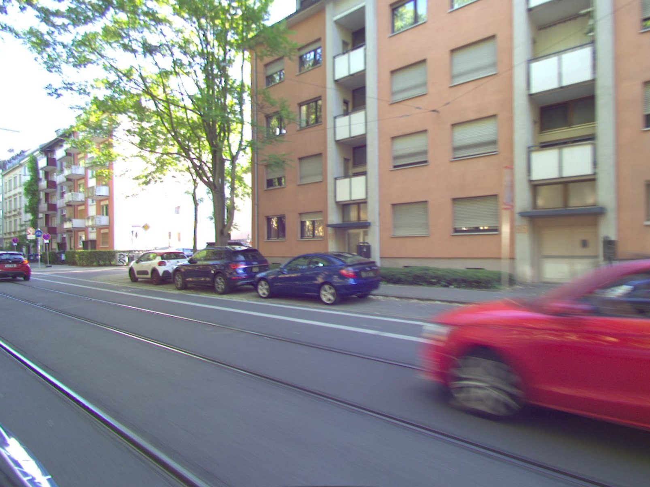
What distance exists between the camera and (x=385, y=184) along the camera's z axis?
58.5 ft

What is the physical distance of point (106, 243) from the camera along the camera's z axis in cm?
3937

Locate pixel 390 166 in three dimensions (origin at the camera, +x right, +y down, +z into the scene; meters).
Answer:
(2.89, -3.29, 17.69)

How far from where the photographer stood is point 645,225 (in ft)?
38.5

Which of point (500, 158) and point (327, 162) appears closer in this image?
point (500, 158)

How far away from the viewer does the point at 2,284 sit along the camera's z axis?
1951cm

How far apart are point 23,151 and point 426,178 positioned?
279 ft

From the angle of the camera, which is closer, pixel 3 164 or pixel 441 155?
pixel 441 155

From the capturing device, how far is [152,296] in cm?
1380

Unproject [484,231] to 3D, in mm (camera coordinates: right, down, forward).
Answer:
(6009, -425, 15134)

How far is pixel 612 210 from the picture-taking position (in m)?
12.1

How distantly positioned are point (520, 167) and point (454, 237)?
11.2 feet

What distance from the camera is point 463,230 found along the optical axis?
15.7m

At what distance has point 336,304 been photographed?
10757 mm

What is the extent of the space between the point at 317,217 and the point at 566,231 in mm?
11318

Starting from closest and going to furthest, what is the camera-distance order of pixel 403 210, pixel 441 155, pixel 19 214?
pixel 441 155
pixel 403 210
pixel 19 214

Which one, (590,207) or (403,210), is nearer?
(590,207)

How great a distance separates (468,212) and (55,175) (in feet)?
180

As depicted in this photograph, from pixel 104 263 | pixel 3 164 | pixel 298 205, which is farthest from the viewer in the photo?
pixel 3 164

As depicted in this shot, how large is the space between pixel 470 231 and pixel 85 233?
136ft

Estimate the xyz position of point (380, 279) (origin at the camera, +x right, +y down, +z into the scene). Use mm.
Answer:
(1534, 979, 11224)

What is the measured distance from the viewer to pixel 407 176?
17137 millimetres

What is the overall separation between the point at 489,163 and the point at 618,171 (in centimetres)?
395
